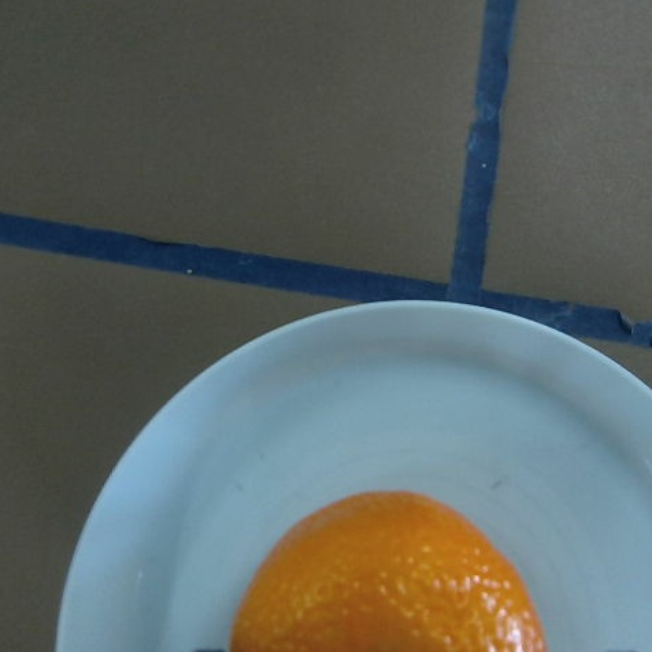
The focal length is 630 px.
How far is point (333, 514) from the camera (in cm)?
16.7
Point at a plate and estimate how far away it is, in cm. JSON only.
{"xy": [466, 392], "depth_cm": 18.4}
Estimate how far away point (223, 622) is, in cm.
18.1
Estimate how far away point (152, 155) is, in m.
0.201
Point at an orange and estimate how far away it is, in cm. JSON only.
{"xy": [391, 577], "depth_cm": 14.7}
